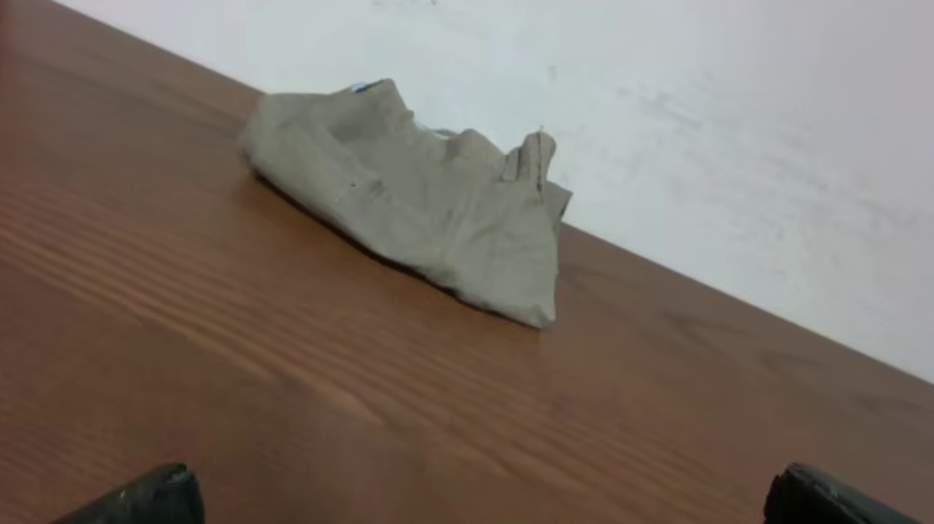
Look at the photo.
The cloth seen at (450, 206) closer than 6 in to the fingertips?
no

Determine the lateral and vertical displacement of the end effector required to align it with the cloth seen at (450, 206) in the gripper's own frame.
left 1.1 in, down 2.9 in

